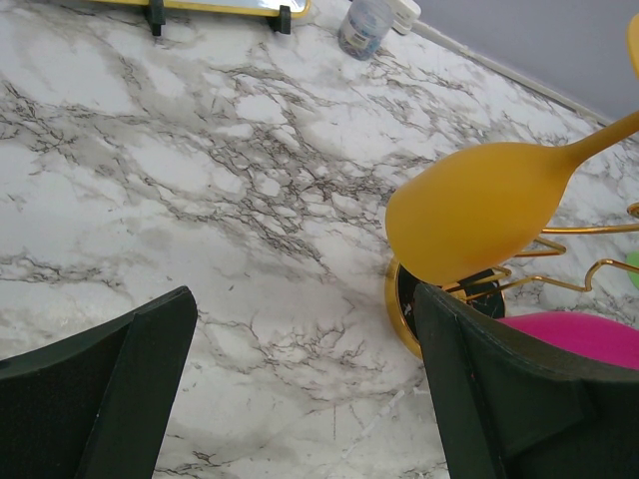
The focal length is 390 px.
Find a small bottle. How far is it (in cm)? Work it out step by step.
Location: (366, 24)
Edge pixels: (346, 17), (383, 36)
Span in the image = √((383 − 346)² + (36 − 17)²) = 42 px
Real span ≈ 5.4 cm
Distance = focal length × real span ÷ span in the image = 390 × 5.4 ÷ 42 = 50.1 cm
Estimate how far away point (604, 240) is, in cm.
61.8
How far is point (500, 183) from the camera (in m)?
0.211
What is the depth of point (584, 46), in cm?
64.1
